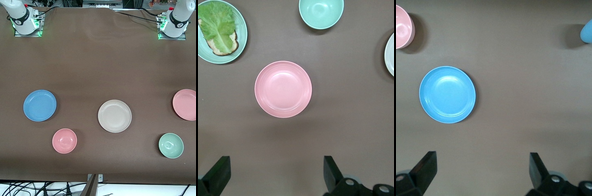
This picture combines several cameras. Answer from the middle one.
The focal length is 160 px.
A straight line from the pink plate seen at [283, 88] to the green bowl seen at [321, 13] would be 27.7cm long.
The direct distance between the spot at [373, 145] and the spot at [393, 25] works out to 43.0cm.
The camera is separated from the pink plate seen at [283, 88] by 56.5cm.
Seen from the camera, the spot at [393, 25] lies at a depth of 54.5cm.
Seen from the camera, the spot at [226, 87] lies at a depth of 56.1cm.
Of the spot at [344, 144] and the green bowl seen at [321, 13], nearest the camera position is the green bowl seen at [321, 13].
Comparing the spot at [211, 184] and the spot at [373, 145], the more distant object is the spot at [373, 145].
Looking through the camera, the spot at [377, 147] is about 61.5cm away.
